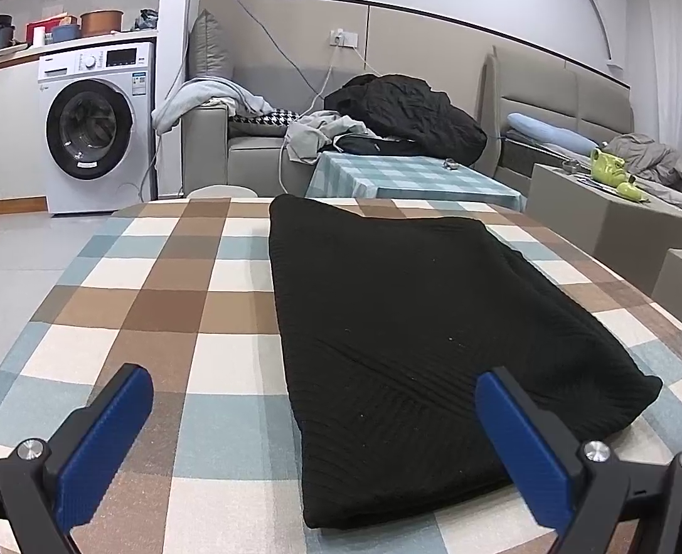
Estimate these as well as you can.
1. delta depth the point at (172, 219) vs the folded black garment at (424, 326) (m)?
~0.211 meters
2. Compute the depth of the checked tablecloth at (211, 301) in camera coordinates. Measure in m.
~0.349 meters
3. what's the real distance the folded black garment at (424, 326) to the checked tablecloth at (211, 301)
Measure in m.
~0.195 meters
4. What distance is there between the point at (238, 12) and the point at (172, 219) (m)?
~2.064 meters
